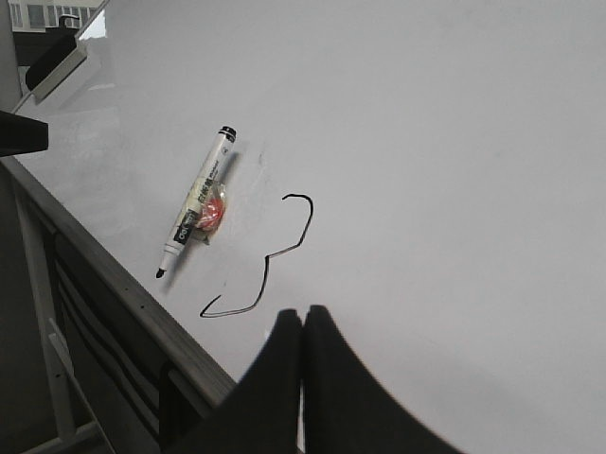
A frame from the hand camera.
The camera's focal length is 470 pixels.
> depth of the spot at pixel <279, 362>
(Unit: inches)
3.3 in
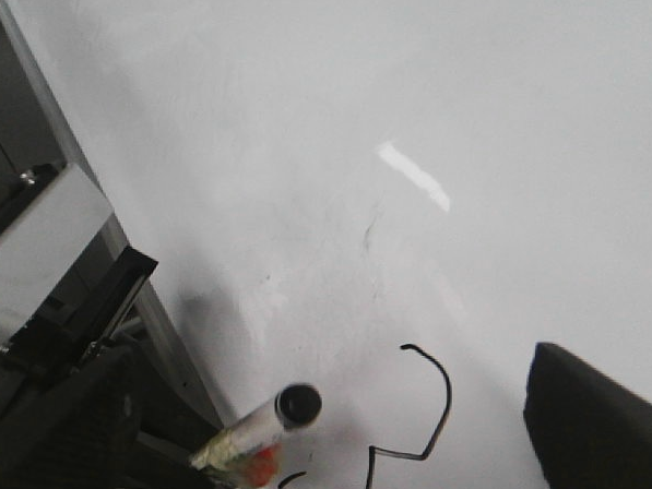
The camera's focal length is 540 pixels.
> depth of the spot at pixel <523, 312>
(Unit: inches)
8.8 in
